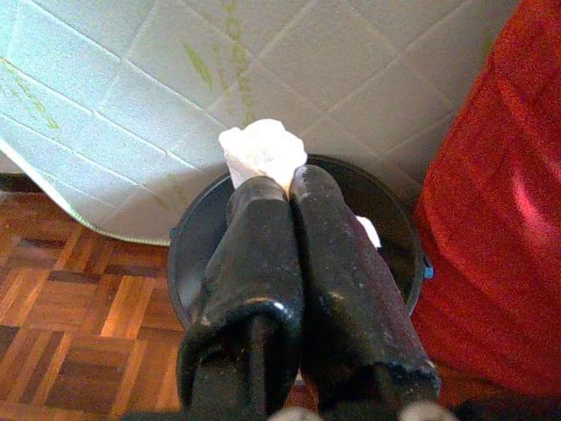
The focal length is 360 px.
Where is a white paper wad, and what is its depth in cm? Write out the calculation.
Pixel: (261, 152)
Endpoints: (229, 169), (304, 144)
Apparent span = √((304 − 229)² + (169 − 144)²) = 79 px
True span ≈ 2.5 cm
Depth = focal length × true span / apparent span = 360 × 2.5 / 79 = 11.4 cm
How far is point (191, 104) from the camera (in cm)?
43.7
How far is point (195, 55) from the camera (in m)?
0.379
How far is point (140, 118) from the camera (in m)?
0.466
